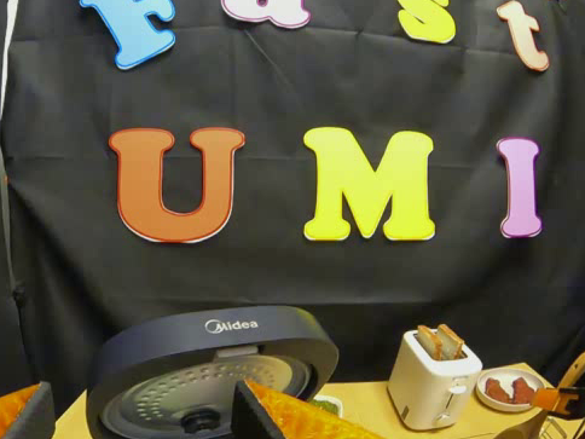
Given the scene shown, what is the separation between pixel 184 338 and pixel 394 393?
0.662 m

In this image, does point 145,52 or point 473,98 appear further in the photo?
point 473,98

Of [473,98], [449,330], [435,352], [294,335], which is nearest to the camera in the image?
[294,335]

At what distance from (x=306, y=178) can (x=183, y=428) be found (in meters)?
0.677

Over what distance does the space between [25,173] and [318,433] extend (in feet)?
3.063

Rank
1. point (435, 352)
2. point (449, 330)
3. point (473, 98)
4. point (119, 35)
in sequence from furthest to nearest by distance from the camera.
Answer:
point (473, 98) > point (119, 35) > point (449, 330) > point (435, 352)

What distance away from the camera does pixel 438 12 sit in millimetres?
876

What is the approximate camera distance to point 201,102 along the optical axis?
2.758 feet

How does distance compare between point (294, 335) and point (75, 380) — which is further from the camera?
point (75, 380)

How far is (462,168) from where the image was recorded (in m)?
0.925

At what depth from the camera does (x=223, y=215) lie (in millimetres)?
859

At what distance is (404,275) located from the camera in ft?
3.064

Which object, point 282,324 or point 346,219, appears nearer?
point 282,324

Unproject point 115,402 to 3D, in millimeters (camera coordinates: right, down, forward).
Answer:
(-126, 164, 246)

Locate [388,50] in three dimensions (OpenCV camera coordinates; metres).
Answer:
(0.281, -0.474, 0.888)

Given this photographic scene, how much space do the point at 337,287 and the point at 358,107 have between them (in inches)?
19.00

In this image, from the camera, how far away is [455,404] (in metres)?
0.583

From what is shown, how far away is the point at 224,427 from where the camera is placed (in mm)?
333

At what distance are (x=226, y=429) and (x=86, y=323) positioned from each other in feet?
2.114

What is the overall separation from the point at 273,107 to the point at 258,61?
13.4cm

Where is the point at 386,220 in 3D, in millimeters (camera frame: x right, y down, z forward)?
(231, 3, 923)

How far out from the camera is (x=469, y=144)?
0.917 meters

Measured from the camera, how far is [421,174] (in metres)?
0.923
